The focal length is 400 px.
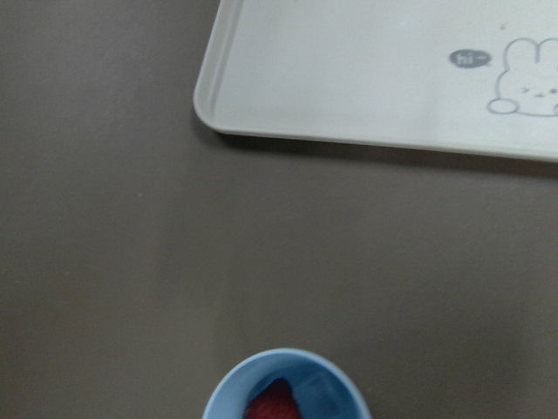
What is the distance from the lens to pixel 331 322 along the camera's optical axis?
10.28 inches

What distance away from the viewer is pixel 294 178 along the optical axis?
0.296 m

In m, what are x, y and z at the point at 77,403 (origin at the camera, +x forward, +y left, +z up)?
(0.279, 0.141, -0.136)

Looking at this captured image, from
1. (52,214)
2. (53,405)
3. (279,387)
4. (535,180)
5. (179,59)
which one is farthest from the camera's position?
(179,59)

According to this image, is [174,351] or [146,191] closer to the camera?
[174,351]

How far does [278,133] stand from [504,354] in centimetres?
20.5

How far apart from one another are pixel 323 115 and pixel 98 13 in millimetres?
255

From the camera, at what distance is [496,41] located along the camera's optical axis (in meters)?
0.294

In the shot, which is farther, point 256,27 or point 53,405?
point 256,27

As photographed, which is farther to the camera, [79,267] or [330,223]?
[79,267]

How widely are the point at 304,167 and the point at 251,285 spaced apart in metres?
0.093

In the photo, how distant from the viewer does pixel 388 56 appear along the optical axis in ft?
1.013

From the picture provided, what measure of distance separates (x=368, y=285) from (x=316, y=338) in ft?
0.156

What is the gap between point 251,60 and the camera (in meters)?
0.334

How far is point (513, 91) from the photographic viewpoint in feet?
0.920

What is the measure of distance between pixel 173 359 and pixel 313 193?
15.0cm

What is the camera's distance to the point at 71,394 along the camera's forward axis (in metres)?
0.282

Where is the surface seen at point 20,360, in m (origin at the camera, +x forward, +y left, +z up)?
(0.297, 0.192, -0.113)

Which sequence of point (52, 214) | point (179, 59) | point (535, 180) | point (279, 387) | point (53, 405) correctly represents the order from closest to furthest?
point (279, 387) → point (535, 180) → point (53, 405) → point (52, 214) → point (179, 59)

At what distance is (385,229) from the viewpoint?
0.892 feet

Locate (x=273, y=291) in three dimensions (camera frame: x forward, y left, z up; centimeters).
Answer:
(27.5, 0.5, -5.6)

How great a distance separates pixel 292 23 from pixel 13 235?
0.290 meters

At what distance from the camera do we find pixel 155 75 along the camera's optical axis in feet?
1.154
